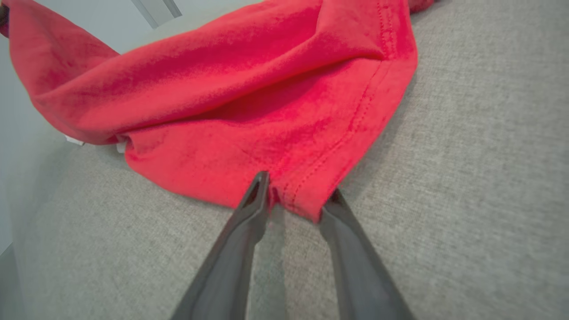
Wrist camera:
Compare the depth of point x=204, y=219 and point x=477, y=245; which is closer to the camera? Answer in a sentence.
Of point x=204, y=219 and point x=477, y=245, the camera is closer to point x=477, y=245.
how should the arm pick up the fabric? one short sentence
Pinch it gently by the stitched corner and lift slowly so it doesn't slip.
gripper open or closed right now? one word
Open
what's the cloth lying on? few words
a grey fabric-like surface
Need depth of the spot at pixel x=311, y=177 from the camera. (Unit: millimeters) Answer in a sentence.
By my estimate, the spot at pixel x=311, y=177 is 98 mm from the camera.
